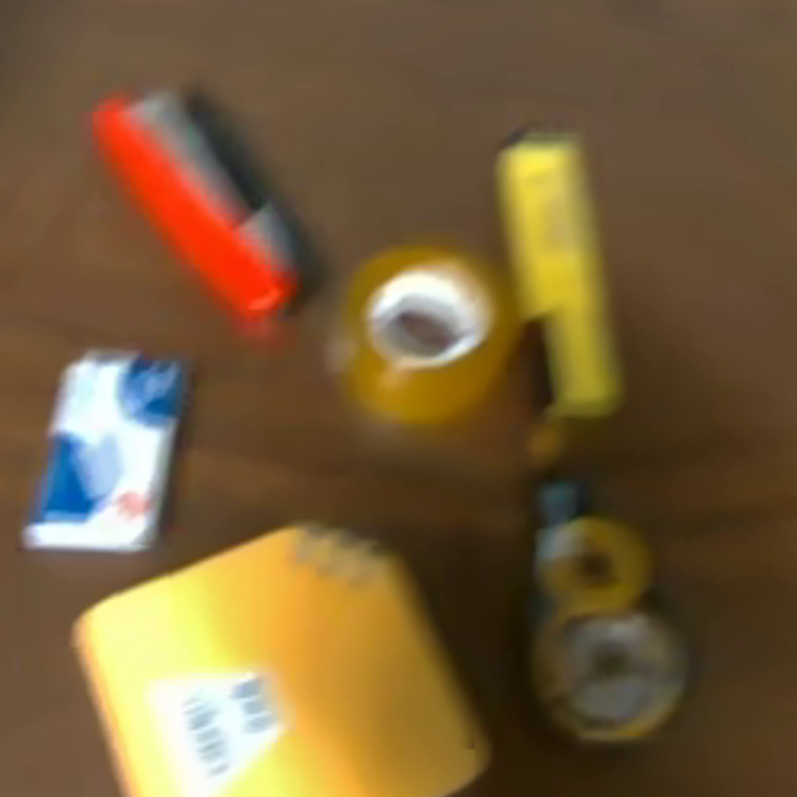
grip width for the yellow tape roll at pixel (428, 307) = 5 centimeters
required jaw opening for the small blue-and-white box = 3 centimeters
real length of the small blue-and-white box = 6 centimeters
3D dist the small blue-and-white box at pixel (125, 387) to the yellow tape roll at pixel (428, 307) = 10 centimeters
